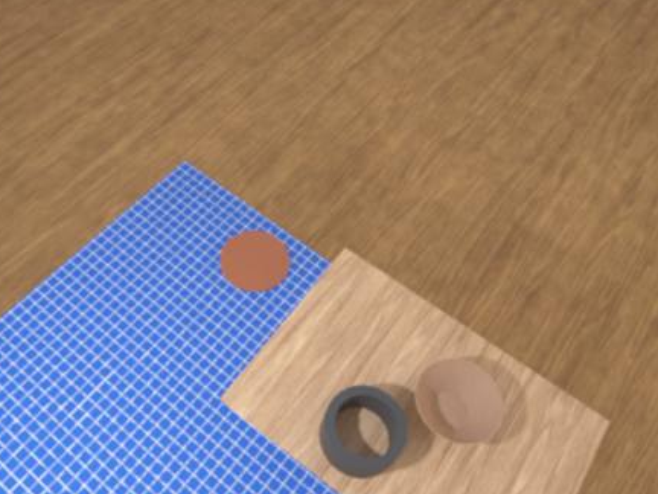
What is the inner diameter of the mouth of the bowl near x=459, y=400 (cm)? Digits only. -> 10.8
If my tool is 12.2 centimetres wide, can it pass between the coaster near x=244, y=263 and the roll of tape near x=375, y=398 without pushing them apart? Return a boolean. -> True
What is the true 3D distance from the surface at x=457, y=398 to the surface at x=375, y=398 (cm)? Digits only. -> 12.7
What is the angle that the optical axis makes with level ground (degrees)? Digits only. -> 57
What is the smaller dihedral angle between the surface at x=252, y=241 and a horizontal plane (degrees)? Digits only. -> 0
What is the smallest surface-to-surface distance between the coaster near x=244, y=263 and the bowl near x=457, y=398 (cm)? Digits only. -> 23.1
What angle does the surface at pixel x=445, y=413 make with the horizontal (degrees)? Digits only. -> 1
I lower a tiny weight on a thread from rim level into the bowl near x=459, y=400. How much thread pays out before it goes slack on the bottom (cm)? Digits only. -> 3.9
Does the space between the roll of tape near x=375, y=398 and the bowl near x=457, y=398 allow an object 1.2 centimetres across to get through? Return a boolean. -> True
